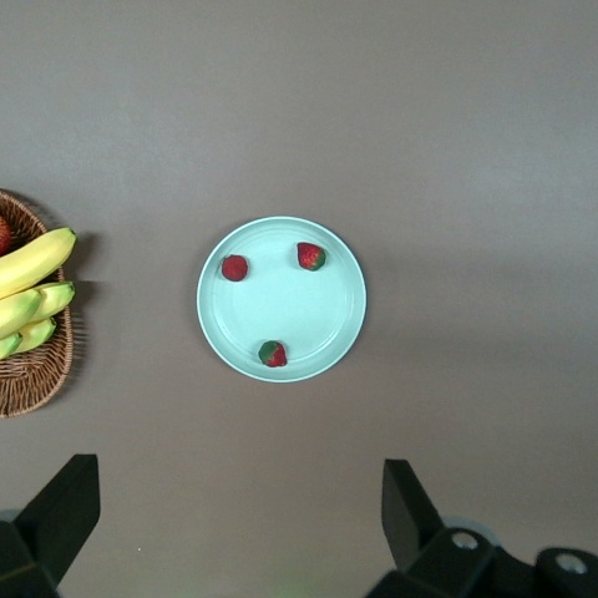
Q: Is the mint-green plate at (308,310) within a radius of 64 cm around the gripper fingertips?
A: yes
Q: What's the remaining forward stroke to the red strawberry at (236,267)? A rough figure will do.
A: About 40 cm along the axis.
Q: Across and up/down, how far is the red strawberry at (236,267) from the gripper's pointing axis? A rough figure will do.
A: The gripper should go 3 cm left and 7 cm up.
